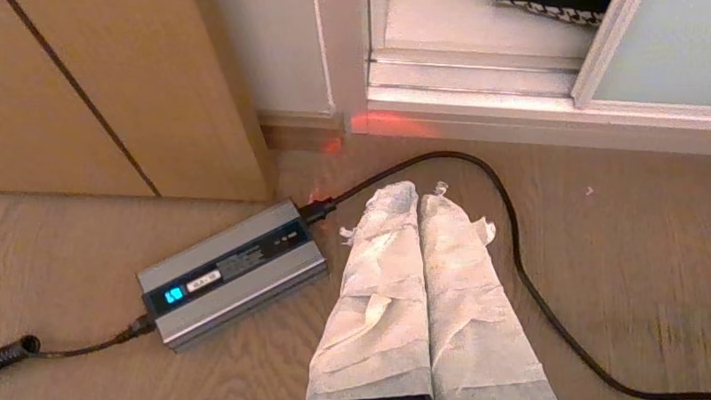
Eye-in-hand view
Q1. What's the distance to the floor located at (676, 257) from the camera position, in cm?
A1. Roughly 77.7 centimetres.

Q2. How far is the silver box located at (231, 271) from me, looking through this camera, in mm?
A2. Roughly 740 millimetres.

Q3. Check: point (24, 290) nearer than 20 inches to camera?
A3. No.

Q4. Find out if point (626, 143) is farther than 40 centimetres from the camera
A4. Yes.

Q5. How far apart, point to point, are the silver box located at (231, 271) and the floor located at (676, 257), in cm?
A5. Roughly 59.7 centimetres.

